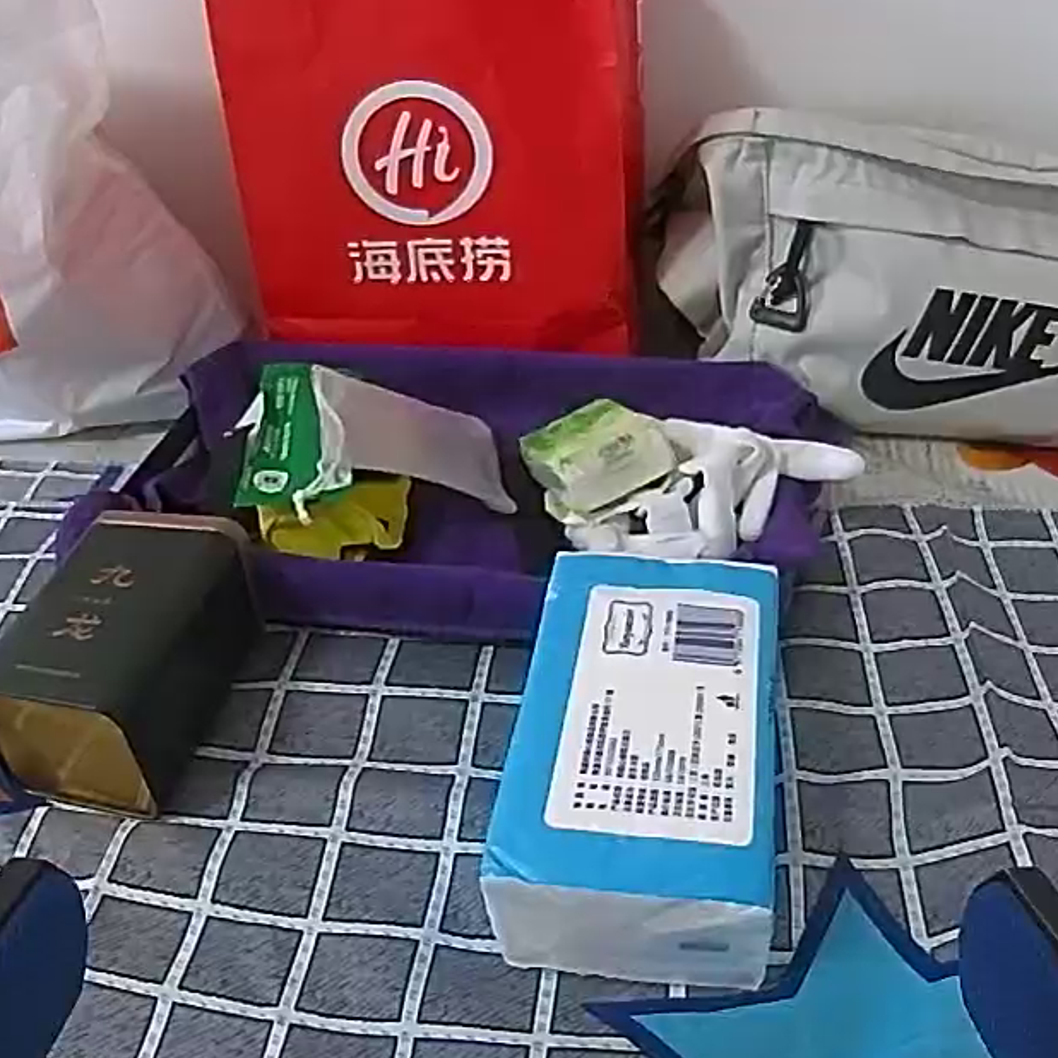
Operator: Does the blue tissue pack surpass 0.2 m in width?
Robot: No.
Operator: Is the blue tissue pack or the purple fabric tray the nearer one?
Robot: The blue tissue pack.
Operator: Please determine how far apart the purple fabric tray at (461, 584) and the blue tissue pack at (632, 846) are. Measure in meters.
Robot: 0.169 m.
